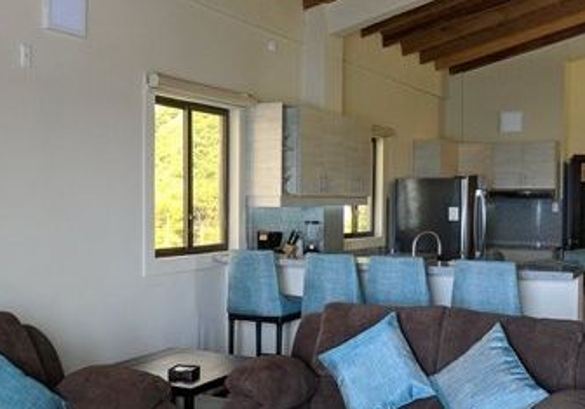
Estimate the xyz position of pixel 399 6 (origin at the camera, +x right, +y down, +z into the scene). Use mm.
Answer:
(885, -1647, 6509)

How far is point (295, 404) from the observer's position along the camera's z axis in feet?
10.9

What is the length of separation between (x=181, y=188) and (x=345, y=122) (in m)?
1.88

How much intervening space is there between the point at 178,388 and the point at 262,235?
262 cm

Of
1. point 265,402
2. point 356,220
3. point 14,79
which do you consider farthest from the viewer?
point 356,220

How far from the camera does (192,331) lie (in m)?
5.16

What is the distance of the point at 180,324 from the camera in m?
5.05

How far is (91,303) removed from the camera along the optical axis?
427cm

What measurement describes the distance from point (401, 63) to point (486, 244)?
258 centimetres

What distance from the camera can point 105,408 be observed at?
3.03 m

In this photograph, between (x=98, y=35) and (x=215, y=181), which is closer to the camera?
(x=98, y=35)

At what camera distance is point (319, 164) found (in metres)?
6.12

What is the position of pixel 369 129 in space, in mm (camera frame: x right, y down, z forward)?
(700, -680, 7102)

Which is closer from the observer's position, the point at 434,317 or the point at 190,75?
the point at 434,317

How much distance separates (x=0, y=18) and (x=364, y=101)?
462 cm

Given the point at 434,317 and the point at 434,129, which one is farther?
the point at 434,129

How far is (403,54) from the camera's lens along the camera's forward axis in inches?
342

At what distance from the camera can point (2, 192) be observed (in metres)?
3.69

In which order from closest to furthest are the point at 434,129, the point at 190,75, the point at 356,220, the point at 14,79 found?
1. the point at 14,79
2. the point at 190,75
3. the point at 356,220
4. the point at 434,129

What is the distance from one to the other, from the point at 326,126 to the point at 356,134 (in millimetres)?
650

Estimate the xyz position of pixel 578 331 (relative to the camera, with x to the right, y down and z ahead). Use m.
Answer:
(1.18, 0.53, 3.28)

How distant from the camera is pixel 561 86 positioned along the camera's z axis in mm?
9337

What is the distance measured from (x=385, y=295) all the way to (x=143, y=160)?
1.72m
